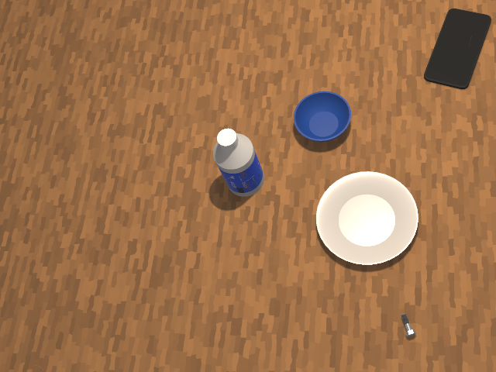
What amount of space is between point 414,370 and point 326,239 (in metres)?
0.230

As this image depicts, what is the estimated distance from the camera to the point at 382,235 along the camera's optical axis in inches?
40.97

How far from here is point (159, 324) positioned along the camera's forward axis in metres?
1.053

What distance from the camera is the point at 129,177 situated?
117.9 cm

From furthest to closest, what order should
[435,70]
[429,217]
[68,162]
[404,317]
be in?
[68,162], [435,70], [429,217], [404,317]

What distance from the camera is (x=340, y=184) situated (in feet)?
3.537

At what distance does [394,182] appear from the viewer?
106.0cm

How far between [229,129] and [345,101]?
0.229m

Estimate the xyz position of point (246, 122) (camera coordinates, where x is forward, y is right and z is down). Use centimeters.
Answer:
(118.0, -0.2, -11.3)

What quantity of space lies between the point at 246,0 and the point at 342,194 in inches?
18.15

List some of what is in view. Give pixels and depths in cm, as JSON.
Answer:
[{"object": "phone", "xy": [457, 48], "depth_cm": 115.2}, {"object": "bottle", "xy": [238, 163], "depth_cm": 102.3}]

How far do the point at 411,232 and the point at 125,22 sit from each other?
0.707m

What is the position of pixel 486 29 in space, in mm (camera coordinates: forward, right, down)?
(1157, 411, -271)

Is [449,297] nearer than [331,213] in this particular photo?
Yes

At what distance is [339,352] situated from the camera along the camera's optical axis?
98.2 cm

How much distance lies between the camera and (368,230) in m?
1.048

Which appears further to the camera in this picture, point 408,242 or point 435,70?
point 435,70

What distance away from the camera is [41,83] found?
4.294ft
